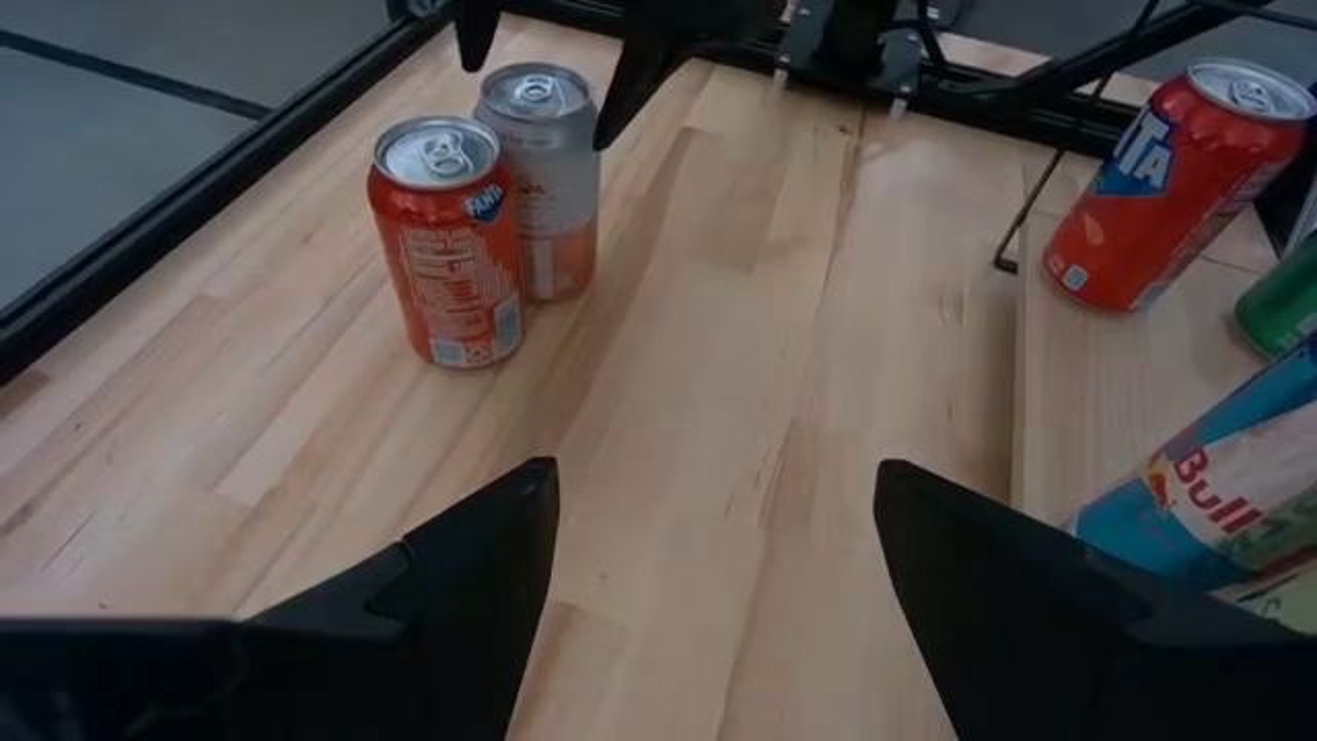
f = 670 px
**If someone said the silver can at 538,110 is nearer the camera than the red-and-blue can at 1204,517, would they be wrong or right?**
wrong

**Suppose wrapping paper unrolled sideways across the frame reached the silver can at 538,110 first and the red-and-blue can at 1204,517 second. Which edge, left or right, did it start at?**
left

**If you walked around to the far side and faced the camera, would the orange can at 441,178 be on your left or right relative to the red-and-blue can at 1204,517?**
right

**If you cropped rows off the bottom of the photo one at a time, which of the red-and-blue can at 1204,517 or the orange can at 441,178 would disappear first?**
the red-and-blue can

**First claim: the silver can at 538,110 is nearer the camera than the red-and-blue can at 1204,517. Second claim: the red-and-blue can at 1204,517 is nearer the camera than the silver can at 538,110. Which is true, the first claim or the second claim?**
the second claim

